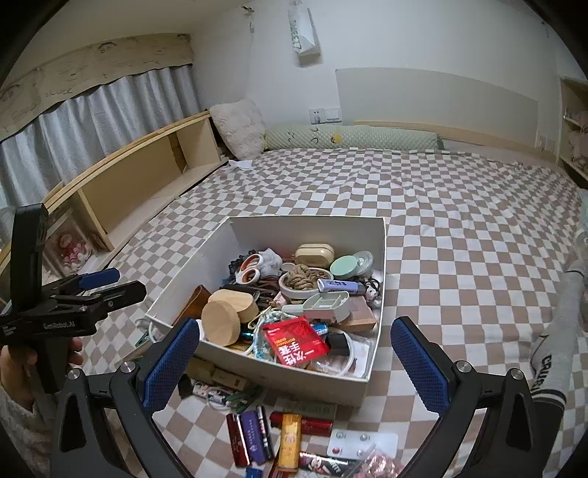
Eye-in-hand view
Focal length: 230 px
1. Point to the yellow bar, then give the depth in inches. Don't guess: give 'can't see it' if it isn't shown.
column 288, row 441, 8 inches
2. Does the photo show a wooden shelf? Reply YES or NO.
YES
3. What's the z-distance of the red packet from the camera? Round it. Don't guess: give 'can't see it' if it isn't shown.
10 inches
